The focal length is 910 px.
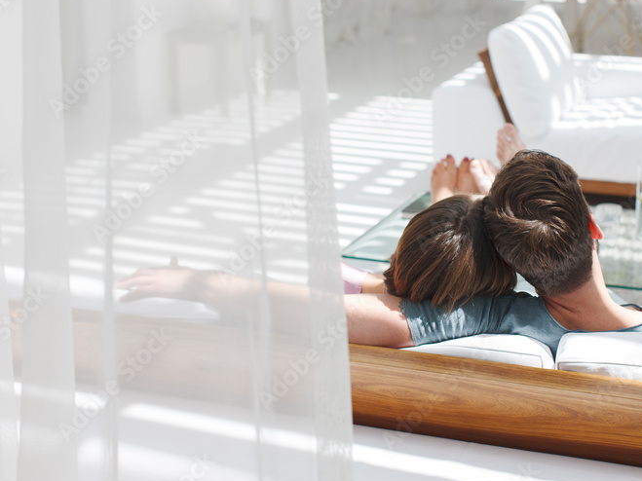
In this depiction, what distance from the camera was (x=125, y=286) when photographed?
0.86 m

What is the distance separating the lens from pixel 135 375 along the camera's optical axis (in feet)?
2.90

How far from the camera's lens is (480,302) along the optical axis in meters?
1.62

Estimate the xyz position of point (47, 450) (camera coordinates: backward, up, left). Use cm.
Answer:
(-91, -21, 27)

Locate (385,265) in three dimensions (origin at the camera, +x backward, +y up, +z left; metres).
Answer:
(-2.73, -0.07, -0.19)

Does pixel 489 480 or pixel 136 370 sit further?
pixel 489 480

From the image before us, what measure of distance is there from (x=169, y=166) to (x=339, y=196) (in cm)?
333

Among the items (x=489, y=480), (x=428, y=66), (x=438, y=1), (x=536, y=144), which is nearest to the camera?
(x=489, y=480)

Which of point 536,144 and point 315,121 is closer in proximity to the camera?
point 315,121

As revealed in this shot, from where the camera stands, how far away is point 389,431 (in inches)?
53.9

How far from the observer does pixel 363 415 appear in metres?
1.36

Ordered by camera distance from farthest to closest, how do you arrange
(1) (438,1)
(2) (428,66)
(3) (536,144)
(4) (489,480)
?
(1) (438,1) → (2) (428,66) → (3) (536,144) → (4) (489,480)

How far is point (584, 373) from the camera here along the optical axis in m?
1.34

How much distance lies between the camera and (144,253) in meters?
0.85

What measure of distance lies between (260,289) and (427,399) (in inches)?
21.7

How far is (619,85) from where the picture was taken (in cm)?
416

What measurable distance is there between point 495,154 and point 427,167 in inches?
28.1

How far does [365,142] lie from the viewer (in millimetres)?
4857

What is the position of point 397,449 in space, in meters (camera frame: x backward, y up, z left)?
(-1.34, -0.31, -0.11)

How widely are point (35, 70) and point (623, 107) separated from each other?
344 cm

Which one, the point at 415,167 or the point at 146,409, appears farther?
the point at 415,167

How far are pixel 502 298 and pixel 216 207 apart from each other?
920 mm

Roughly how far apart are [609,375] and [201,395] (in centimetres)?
73
